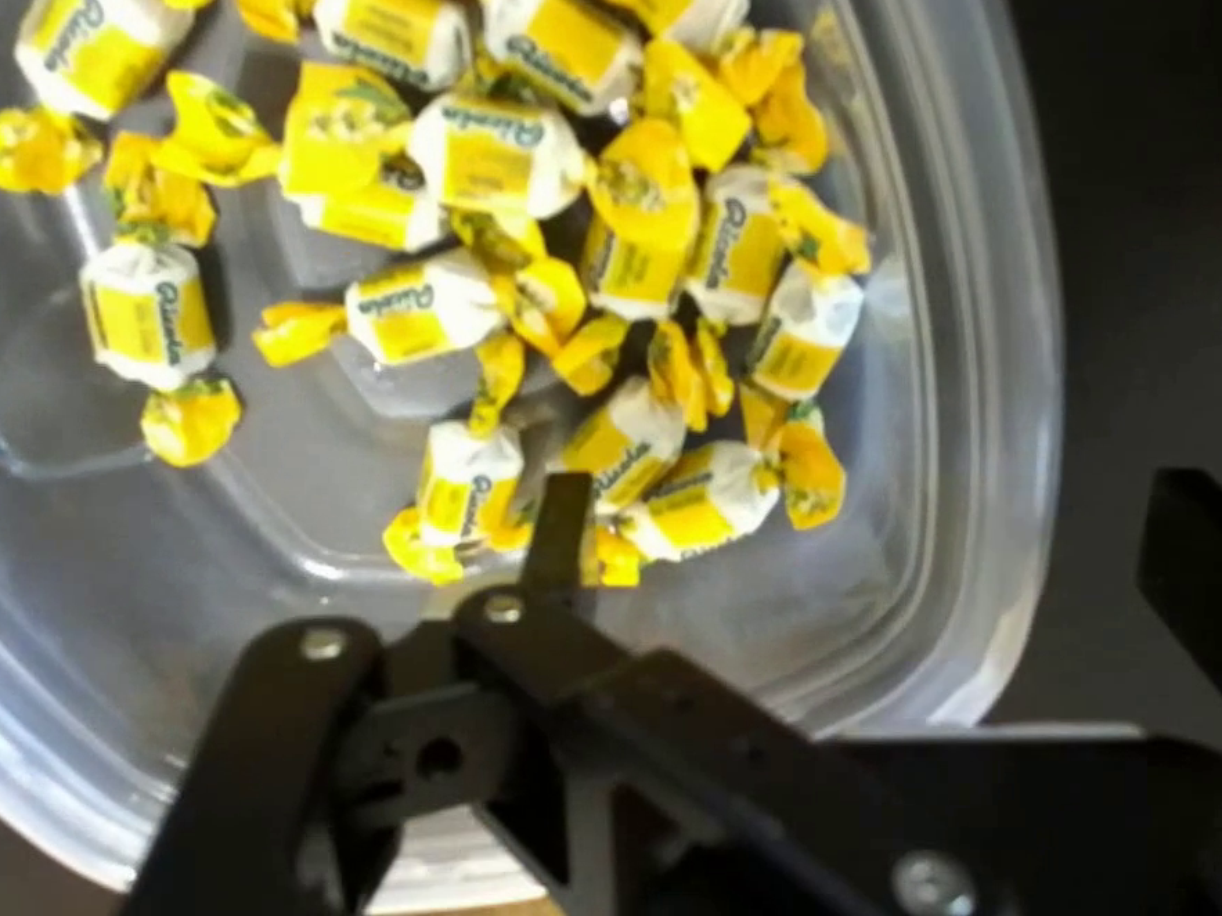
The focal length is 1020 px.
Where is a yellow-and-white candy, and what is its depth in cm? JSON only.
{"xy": [150, 325], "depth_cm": 16.5}
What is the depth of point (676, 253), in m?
0.155
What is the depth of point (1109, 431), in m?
0.183
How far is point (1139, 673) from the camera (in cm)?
20.4
